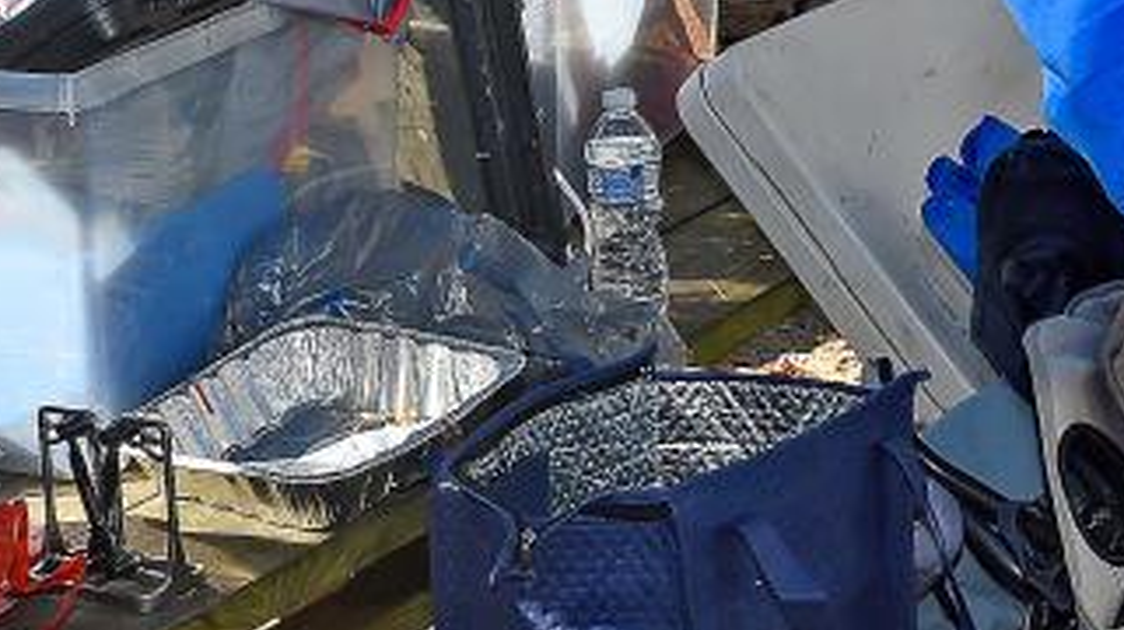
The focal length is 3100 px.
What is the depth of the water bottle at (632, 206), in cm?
476.2
